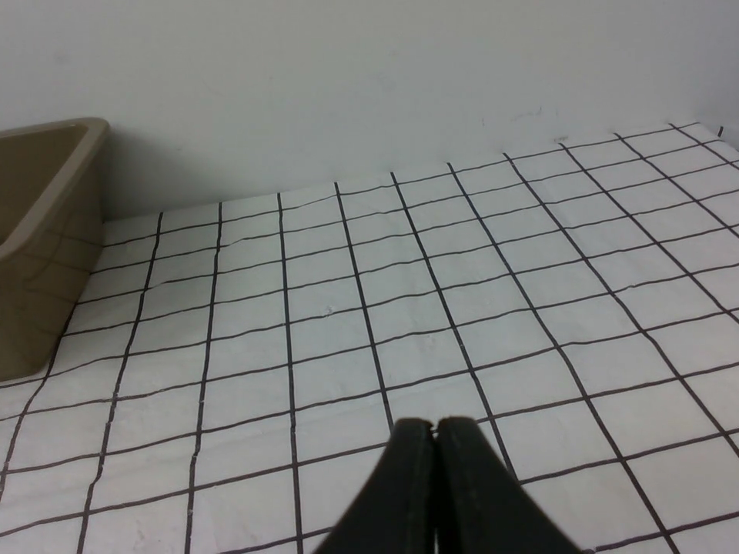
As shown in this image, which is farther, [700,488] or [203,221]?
[203,221]

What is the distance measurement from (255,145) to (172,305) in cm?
16.8

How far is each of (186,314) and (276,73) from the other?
206 millimetres

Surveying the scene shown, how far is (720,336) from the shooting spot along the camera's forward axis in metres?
0.358

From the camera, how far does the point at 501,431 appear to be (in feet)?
1.081

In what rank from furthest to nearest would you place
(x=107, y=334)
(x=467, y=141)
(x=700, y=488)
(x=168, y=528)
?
(x=467, y=141), (x=107, y=334), (x=168, y=528), (x=700, y=488)

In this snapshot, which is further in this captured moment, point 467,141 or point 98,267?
point 467,141

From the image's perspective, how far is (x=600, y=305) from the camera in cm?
39.8

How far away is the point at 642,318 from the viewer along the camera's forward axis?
1.254 ft

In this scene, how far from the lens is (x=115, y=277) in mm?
520

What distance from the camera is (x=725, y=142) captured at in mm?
543

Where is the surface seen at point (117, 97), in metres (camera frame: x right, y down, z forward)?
(-0.192, -0.137, 0.552)

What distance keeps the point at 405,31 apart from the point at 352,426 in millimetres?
325

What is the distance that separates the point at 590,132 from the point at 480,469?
548 millimetres

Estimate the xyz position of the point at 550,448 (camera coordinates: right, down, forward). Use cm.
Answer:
(8.3, 7.9, 31.5)

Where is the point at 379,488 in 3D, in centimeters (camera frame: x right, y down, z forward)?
(0.1, 2.8, 9.1)

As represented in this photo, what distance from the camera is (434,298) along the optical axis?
1.419ft

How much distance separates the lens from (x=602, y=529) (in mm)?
276

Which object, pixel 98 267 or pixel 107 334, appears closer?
pixel 107 334

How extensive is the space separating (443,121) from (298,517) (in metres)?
0.369

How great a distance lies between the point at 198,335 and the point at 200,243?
0.407 ft

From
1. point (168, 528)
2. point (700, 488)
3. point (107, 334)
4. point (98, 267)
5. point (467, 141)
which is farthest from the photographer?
point (467, 141)

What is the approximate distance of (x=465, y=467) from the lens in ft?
0.311
